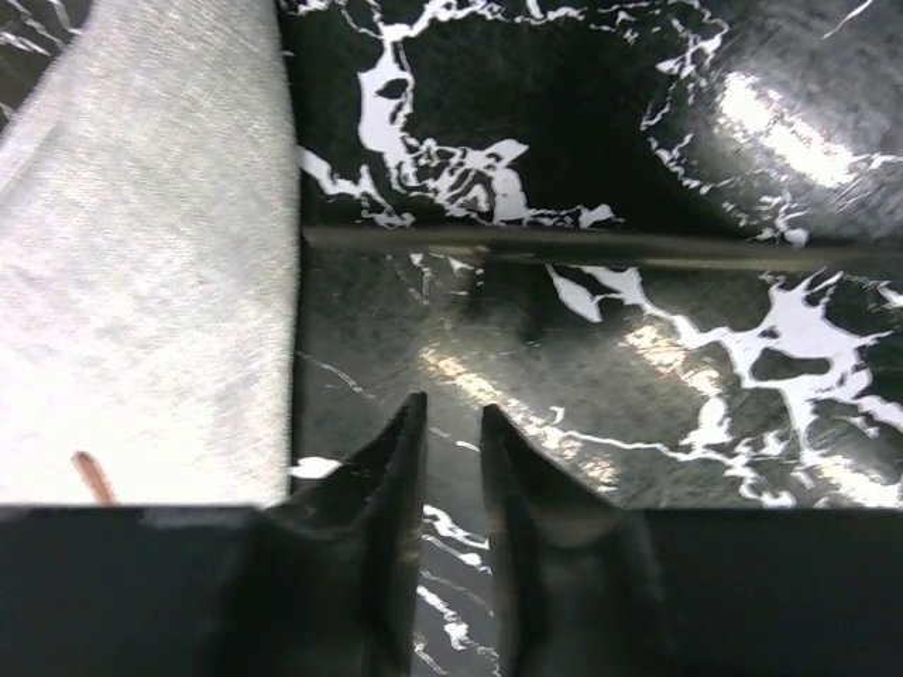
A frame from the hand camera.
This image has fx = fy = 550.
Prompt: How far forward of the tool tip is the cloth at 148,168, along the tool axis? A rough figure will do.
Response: 6 cm from the fingertips.

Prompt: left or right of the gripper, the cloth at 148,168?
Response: I'm going with left.

